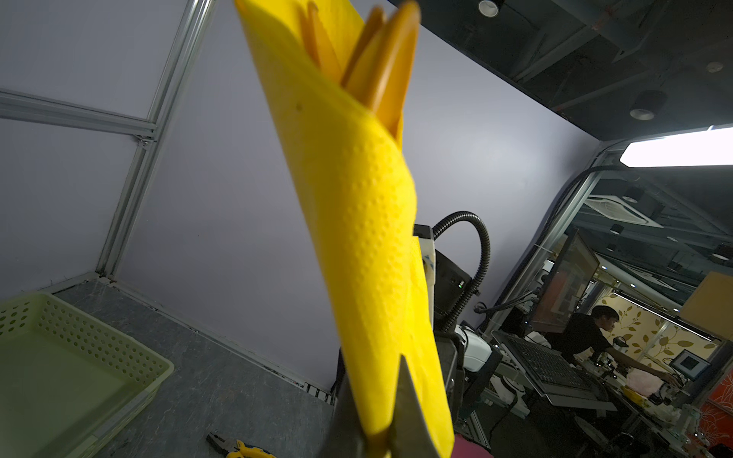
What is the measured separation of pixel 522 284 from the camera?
711 millimetres

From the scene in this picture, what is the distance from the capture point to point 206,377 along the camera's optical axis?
602 mm

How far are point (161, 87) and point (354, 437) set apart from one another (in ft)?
2.765

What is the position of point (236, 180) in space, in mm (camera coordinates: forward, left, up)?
(685, 357, 111)

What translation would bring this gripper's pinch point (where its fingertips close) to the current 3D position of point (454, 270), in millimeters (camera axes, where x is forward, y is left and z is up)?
(178, -88, 7)

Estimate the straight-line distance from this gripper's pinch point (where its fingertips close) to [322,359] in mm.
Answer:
753

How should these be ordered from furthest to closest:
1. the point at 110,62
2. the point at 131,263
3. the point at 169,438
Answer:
the point at 131,263 → the point at 110,62 → the point at 169,438

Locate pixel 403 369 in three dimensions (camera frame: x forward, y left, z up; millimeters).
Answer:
(77, -10, -40)

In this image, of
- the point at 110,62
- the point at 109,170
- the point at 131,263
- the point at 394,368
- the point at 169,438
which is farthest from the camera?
the point at 131,263

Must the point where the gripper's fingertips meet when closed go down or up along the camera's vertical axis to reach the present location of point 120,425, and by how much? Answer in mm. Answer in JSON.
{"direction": "down", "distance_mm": 266}

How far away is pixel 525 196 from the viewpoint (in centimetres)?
69.3

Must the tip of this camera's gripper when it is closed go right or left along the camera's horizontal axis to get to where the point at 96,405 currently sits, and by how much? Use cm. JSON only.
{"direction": "left", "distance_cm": 48.4}

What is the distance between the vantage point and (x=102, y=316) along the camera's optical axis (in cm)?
59.8

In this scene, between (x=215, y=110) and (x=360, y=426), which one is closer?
(x=360, y=426)

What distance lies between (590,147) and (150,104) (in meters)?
1.113

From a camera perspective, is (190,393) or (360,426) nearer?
(360,426)

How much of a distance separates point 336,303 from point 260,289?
74.7 cm

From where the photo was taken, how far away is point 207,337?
2.296ft

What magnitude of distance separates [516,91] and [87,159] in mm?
1003

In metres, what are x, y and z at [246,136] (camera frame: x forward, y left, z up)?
(0.669, 0.324, 0.215)

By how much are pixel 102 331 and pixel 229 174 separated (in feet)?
1.296

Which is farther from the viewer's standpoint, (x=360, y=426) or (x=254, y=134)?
(x=254, y=134)

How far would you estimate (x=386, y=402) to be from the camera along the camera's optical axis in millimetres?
61

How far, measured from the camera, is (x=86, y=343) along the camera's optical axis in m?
0.498

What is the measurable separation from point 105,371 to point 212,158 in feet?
1.562

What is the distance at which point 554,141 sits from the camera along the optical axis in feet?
2.194

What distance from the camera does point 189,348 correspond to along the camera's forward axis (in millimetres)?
639
